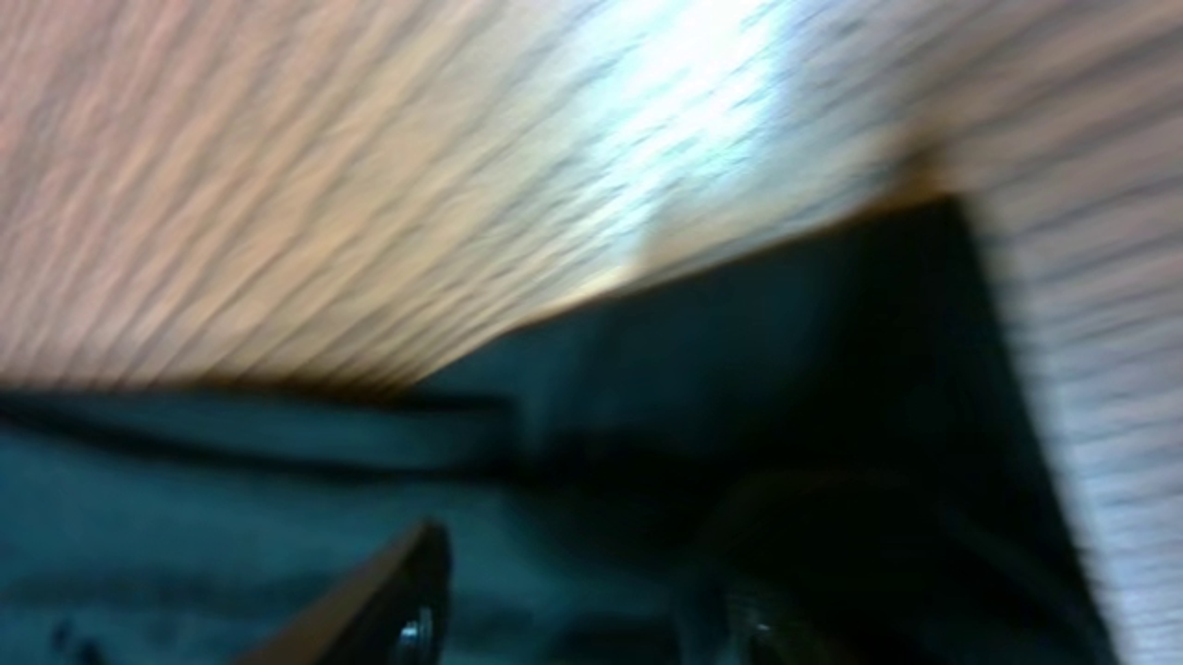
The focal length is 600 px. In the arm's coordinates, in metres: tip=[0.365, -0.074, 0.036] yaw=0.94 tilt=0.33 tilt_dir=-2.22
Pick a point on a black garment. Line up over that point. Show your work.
Black garment: pixel (749, 431)
Going straight down, the gripper lands at: (646, 421)
Offset right in the image ~ 0.021 m
Offset up in the image ~ 0.003 m
Image right, in the arm's axes = (cos(yaw), sin(yaw)) = (cos(0.94), sin(0.94)) = (0.590, 0.808)
Image up, in the arm's axes = (-sin(yaw), cos(yaw)) = (-0.808, 0.590)
Move = offset right * image right + offset up * image up = 0.021 * (0.590, 0.808) + 0.003 * (-0.808, 0.590) = (0.010, 0.019) m
New position = tip + move = (0.365, -0.074) + (0.010, 0.019) = (0.375, -0.055) m
Length of the move = sqrt(0.010**2 + 0.019**2) = 0.021 m
Already lined up (within 0.02 m)? 0.021 >= 0.02, so no
